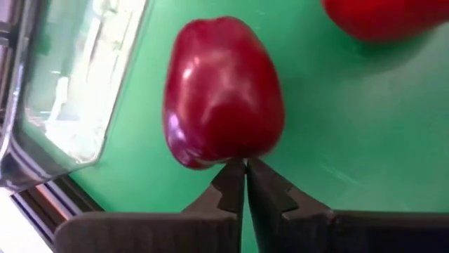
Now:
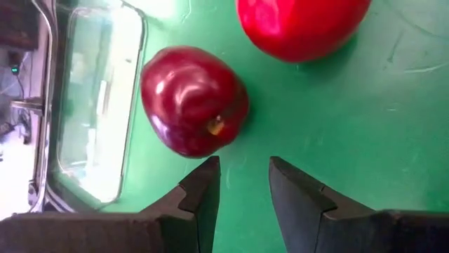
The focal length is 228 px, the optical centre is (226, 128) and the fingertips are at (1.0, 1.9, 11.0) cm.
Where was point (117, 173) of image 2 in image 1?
[100, 134]
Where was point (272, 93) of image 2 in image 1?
[315, 72]
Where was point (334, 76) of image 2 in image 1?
[397, 67]
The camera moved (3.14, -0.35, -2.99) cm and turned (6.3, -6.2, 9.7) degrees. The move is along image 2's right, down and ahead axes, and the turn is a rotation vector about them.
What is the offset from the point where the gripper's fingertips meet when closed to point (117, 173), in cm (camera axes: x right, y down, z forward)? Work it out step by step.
In image 1: (100, 134)
Lens distortion: small
Corrected for the turn = (100, 134) rotated by (-6.3, 6.2, -9.7) degrees = (134, 177)
Parallax in x = 134 - 117 = 17 px
Pixels from centre = 134 - 226 = -92 px
Depth = (focal length * move right - pixels from centre * move ahead) / parallax = (228 * 3.14 - (-92) * (-2.99)) / 17 = (715.92 - 275.08) / 17 = 440.84 / 17 = 25.9 cm
Right of the camera = (x - centre x) * depth / focal length = (117 - 226) * 25.9 / 228 = -12.4 cm
Down from the camera = (y - centre y) * depth / focal length = (173 - 128) * 25.9 / 228 = 5.1 cm
Offset = (right, down, depth) - fingertips = (-12.4, 5.1, 25.9) - (1.0, 1.9, 11.0) = (-13.4, 3.2, 14.9) cm
Would the fingertips close on that exact spot? no
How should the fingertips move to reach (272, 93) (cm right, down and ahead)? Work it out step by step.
In image 1: (315, 72)
Lens distortion: small
Corrected for the turn = (315, 72) rotated by (-6.3, 6.2, -9.7) degrees = (333, 79)
Parallax in x = 333 - 272 = 61 px
Pixels from centre = 333 - 226 = 107 px
Depth = (focal length * move right - pixels from centre * move ahead) / parallax = (228 * 3.14 - 107 * (-2.99)) / 61 = (715.92 - (-319.93)) / 61 = 1035.85 / 61 = 17.0 cm
Right of the camera = (x - centre x) * depth / focal length = (272 - 226) * 17.0 / 228 = 3.4 cm
Down from the camera = (y - centre y) * depth / focal length = (93 - 128) * 17.0 / 228 = -2.6 cm
Offset = (right, down, depth) - fingertips = (3.4, -2.6, 17.0) - (1.0, 1.9, 11.0) = (2.4, -4.5, 6.0) cm
Would the fingertips close on that exact spot? no
